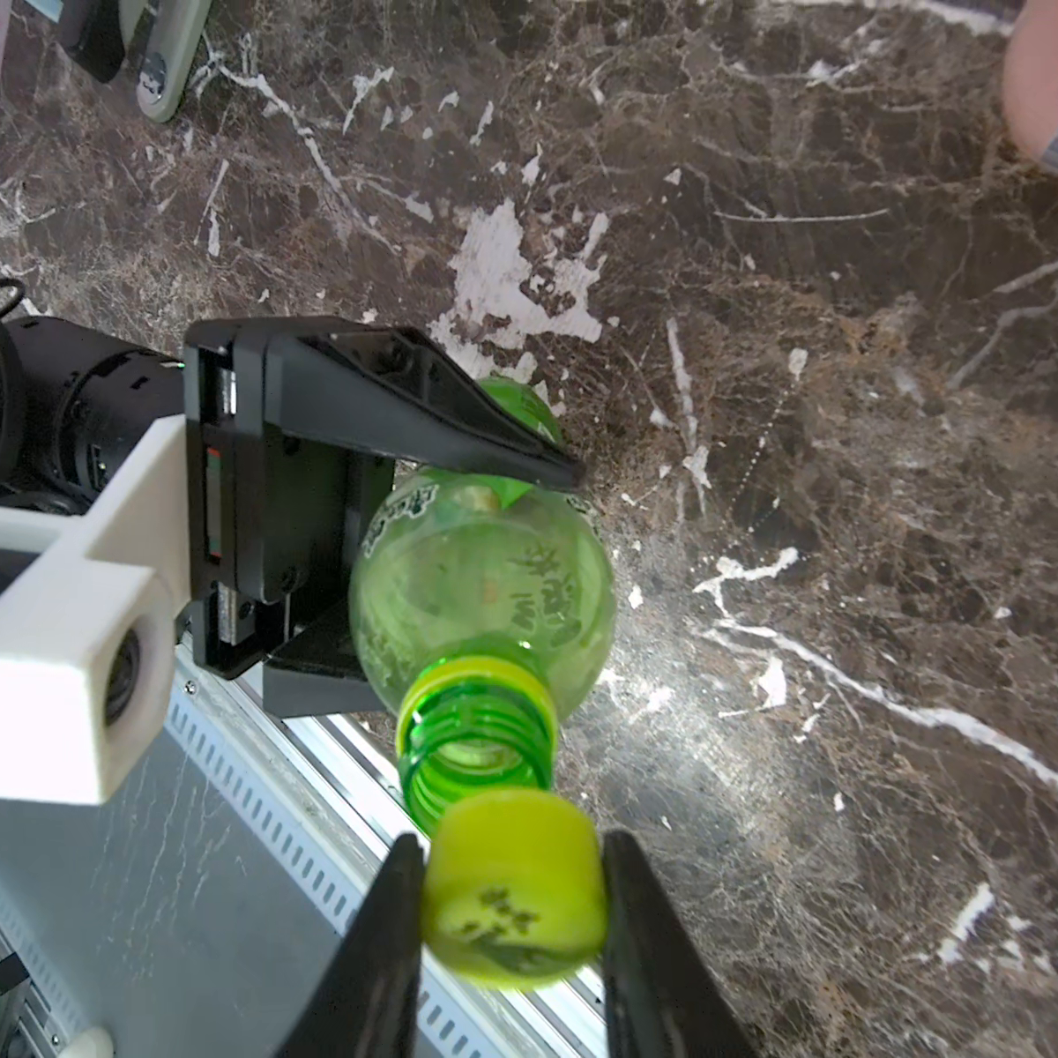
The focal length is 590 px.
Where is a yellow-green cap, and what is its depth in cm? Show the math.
Location: (512, 903)
Endpoints: (424, 889), (604, 889)
Size in pixels = 604 - 424 = 180 px
Actual size ≈ 2.5 cm
Depth = focal length · actual size / size in pixels = 590 · 2.5 / 180 = 8.2 cm
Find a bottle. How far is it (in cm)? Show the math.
Location: (485, 587)
Endpoints: (364, 671), (613, 591)
Size in pixels = √((613 - 364)² + (671 - 591)²) = 262 px
Actual size ≈ 6.4 cm
Depth = focal length · actual size / size in pixels = 590 · 6.4 / 262 = 14.4 cm
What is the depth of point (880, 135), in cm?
23.4
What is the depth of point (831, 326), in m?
0.248
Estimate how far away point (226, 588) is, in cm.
17.6
